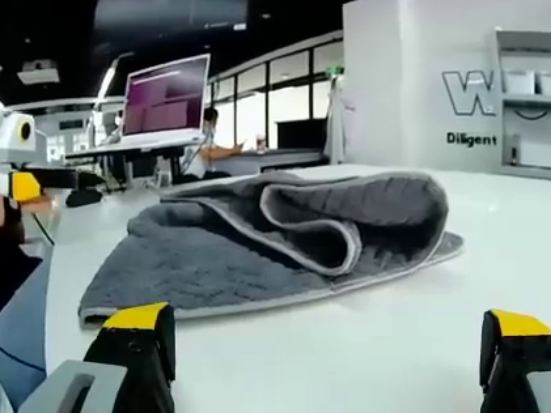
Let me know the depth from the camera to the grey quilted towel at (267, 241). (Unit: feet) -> approx. 0.8 feet
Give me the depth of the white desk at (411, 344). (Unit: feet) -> approx. 0.4 feet
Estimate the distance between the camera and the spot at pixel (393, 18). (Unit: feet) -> approx. 7.2 feet
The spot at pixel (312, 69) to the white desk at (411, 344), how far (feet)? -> approx. 14.3 feet
